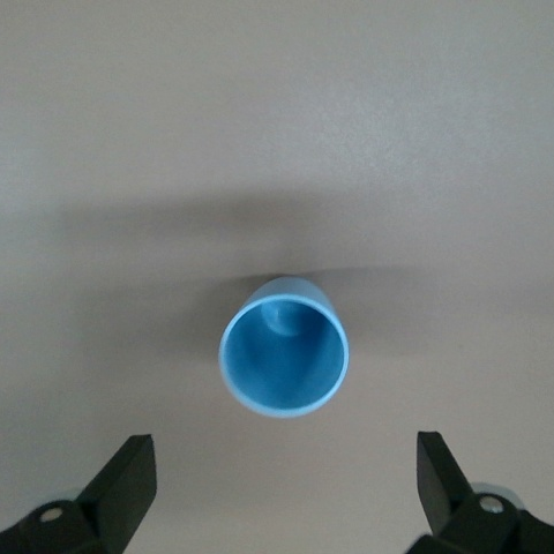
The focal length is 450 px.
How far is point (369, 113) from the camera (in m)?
0.347
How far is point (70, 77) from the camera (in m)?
0.338
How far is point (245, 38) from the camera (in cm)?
33.3
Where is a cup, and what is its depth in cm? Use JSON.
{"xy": [283, 357], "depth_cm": 35.5}
